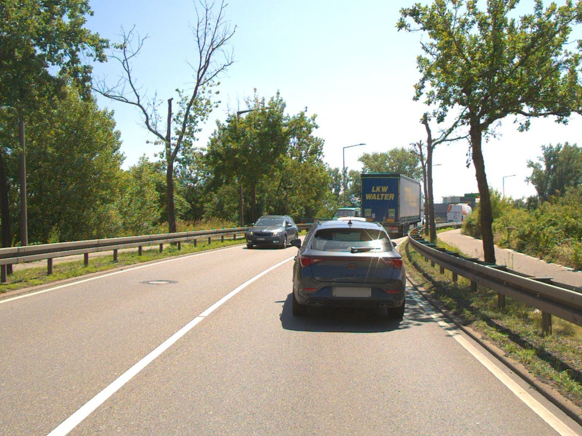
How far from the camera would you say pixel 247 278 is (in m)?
15.2

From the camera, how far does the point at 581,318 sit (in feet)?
19.4

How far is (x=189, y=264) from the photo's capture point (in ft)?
61.6

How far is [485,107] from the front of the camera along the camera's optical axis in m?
13.1

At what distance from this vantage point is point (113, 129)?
28.7 meters

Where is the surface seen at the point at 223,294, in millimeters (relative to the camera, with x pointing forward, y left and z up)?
(11986, 1296, -1401)

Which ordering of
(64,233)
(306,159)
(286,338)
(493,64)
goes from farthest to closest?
(306,159)
(64,233)
(493,64)
(286,338)

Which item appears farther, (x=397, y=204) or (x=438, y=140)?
(x=397, y=204)

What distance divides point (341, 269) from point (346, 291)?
30cm

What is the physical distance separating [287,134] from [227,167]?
4130 millimetres

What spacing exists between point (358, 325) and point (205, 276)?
727 centimetres

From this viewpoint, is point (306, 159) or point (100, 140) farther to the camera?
point (306, 159)

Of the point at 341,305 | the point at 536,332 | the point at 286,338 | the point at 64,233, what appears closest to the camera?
the point at 536,332

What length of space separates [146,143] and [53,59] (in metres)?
11.0

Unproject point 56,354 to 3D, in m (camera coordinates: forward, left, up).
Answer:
(6.75, 2.52, -1.40)

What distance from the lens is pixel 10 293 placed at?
1139 cm

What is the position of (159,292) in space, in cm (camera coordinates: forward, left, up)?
(1221, 256, -139)

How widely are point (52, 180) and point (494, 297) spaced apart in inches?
891

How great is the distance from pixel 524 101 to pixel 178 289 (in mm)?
7827

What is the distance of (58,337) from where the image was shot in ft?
25.1

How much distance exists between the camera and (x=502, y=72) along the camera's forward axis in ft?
40.8

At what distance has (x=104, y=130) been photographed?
92.5ft

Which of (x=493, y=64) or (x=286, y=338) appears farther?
(x=493, y=64)
